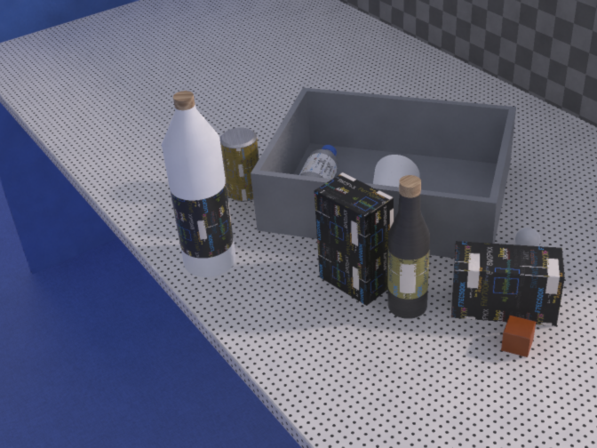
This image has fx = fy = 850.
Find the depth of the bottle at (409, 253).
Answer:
About 1.21 meters.
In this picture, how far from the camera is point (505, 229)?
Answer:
Maybe 1.44 meters.
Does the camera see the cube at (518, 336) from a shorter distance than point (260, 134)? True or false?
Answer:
true
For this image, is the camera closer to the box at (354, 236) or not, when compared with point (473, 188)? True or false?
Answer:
true
